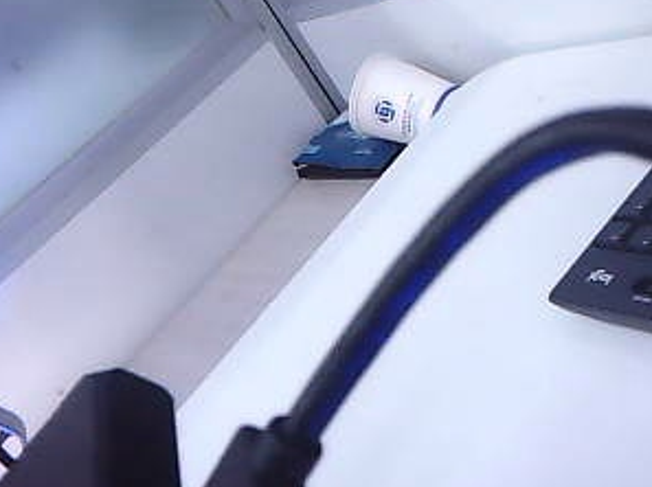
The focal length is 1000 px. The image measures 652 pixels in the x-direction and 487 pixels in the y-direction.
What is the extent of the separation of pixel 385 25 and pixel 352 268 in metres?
0.290

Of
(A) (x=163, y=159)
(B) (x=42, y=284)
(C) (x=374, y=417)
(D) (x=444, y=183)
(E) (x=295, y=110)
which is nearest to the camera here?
(C) (x=374, y=417)

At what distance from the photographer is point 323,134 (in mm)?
947

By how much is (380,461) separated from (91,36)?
50.9 cm

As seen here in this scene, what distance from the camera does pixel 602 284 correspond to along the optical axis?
1.532 ft

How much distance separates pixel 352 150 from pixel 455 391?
1.410ft

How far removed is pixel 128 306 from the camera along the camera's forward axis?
0.859 metres

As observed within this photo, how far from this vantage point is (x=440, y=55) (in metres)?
0.831

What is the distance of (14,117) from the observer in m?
0.810

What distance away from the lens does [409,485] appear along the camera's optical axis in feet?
1.520

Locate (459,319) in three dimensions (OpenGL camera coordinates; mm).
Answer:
(72, -40, -540)

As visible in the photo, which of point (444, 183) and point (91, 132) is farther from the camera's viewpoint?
point (91, 132)

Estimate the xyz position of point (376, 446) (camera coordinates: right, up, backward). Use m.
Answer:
(0.025, -0.098, -0.498)

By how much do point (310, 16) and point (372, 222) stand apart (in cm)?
30.2

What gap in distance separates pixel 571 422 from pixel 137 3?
59.1cm

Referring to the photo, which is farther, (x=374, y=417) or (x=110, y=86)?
(x=110, y=86)

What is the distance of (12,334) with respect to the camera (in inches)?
31.44

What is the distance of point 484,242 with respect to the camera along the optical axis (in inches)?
23.01

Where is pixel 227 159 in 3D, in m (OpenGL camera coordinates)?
(-0.091, 0.078, -0.915)

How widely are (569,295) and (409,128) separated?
1.137 ft

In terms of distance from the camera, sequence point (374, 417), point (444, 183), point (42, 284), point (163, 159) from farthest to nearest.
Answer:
point (163, 159) → point (42, 284) → point (444, 183) → point (374, 417)

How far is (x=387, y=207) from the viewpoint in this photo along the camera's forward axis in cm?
68.9
